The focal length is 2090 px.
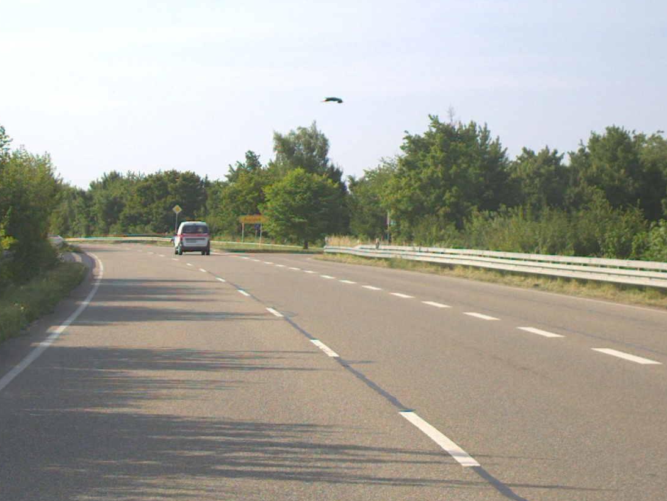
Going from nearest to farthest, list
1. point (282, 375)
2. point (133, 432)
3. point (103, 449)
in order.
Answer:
point (103, 449) < point (133, 432) < point (282, 375)

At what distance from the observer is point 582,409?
61.4 ft

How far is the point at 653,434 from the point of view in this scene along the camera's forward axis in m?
16.6

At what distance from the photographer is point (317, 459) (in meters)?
14.3

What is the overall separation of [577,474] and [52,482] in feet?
11.4

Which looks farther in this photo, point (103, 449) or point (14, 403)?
point (14, 403)

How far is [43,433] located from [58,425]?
63cm

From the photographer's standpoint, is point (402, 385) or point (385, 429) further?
point (402, 385)

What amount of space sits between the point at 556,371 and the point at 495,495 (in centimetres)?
1161

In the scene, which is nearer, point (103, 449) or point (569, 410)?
point (103, 449)

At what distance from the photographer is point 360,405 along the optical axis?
1867cm

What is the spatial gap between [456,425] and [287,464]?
133 inches

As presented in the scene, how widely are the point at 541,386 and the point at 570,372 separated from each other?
2492 millimetres

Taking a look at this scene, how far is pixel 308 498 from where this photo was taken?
1227cm

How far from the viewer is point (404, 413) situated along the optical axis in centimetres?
1795

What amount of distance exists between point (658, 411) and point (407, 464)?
17.1 ft

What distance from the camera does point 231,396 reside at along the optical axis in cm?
1950

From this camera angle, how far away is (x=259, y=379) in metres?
21.9

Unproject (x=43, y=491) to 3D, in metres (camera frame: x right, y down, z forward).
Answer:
(-1.72, 1.42, 12.34)

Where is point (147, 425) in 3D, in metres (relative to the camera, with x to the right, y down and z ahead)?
(-1.49, 1.39, 16.63)

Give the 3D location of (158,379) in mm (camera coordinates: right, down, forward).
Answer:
(-1814, 1331, 21695)

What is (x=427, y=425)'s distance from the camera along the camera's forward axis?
17.0 meters

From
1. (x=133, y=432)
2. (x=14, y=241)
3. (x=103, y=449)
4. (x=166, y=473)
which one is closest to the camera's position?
(x=166, y=473)
